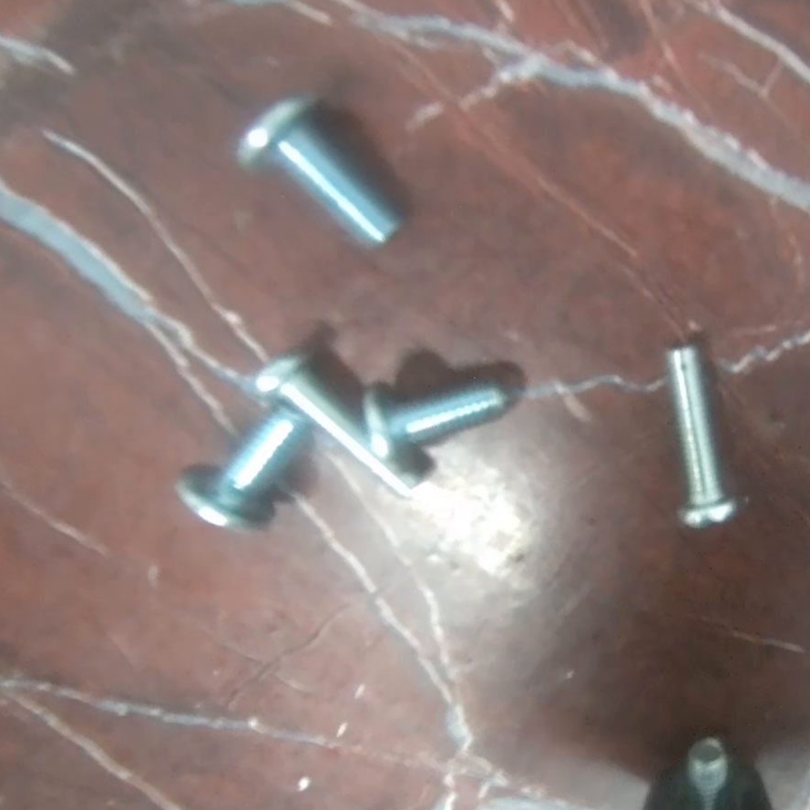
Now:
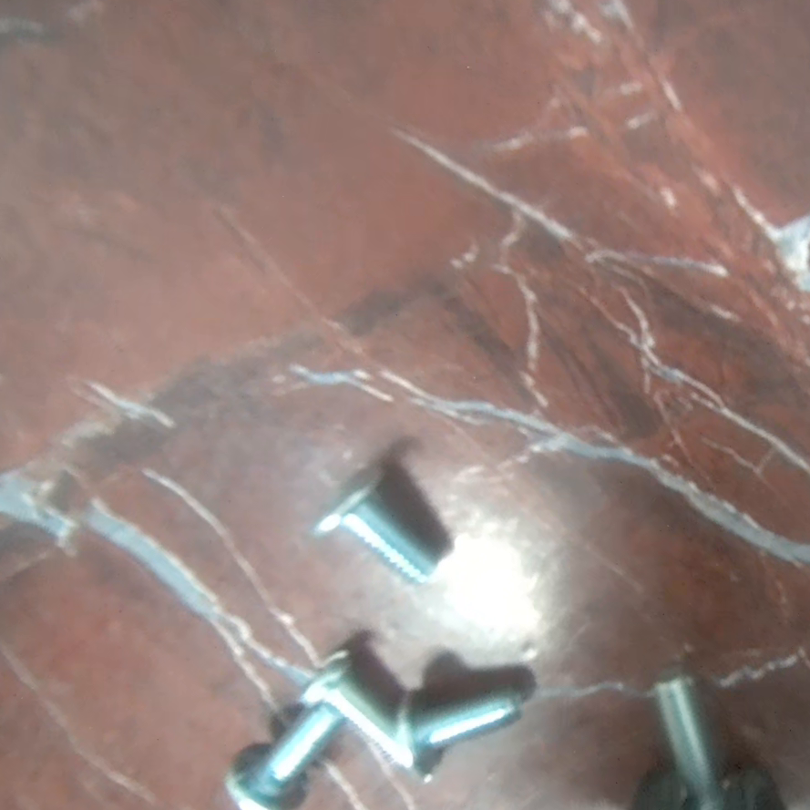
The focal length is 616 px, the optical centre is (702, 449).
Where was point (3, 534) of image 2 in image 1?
out of view
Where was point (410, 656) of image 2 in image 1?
[379, 358]
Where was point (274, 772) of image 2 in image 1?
[233, 481]
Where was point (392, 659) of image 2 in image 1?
[358, 362]
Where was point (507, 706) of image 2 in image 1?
[492, 398]
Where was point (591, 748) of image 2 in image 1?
[590, 460]
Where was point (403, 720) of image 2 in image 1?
[373, 414]
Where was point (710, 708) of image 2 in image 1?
[721, 399]
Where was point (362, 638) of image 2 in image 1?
[321, 337]
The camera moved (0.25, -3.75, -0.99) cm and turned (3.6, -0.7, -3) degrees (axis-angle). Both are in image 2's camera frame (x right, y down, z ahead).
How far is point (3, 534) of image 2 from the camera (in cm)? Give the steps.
Same point in image 1: out of view, so can't triangulate
Estimated depth ≈ 8.9 cm
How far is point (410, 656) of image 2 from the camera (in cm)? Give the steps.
Same point in image 1: (379, 358)
Lens distortion: small, but non-square pixels can throw off triangulation
Estimated depth ≈ 9.2 cm
